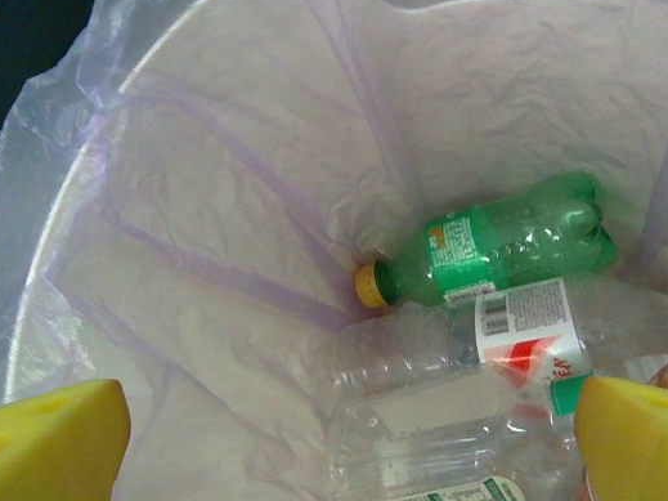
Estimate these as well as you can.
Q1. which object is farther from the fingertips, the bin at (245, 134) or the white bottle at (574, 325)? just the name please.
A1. white bottle

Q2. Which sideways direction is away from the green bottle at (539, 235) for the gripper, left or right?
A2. left

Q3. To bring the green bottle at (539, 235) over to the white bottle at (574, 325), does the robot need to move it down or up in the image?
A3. down

